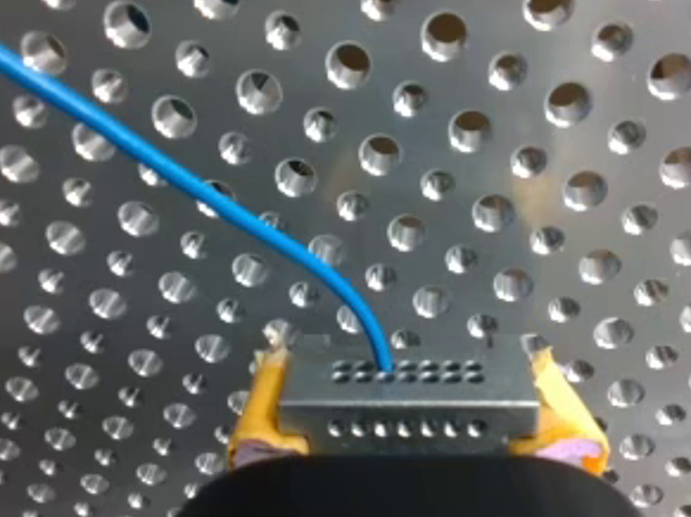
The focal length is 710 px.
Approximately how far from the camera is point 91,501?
0.761 feet

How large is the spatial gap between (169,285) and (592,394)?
0.112m

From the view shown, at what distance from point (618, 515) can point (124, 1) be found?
0.128 meters

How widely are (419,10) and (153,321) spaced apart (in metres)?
0.104

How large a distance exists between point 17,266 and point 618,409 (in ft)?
0.517

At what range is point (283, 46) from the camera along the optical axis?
14.6 cm

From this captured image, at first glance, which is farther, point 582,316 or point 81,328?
point 81,328

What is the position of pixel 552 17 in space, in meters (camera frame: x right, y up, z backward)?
(0.039, 0.046, -0.136)

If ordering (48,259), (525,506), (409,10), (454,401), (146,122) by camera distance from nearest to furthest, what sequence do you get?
(525,506) → (454,401) → (409,10) → (146,122) → (48,259)

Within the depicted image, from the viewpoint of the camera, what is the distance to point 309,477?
82mm

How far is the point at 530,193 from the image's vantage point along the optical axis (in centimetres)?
15.5

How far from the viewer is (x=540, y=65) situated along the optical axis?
14.0 cm

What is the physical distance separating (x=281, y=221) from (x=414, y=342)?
0.047 metres

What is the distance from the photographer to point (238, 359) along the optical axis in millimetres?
192

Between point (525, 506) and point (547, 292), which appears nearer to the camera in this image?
point (525, 506)

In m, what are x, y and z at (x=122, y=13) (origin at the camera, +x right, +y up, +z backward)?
(-0.044, 0.049, -0.148)

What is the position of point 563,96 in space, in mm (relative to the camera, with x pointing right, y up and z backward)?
(46, 34, -148)

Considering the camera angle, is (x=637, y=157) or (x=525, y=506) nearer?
(x=525, y=506)

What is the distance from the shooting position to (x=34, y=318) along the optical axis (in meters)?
0.195

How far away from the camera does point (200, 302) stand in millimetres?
183

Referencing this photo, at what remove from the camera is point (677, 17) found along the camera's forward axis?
132mm

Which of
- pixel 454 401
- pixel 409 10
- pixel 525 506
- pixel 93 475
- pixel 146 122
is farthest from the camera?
pixel 93 475

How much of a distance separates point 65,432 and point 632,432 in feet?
0.540
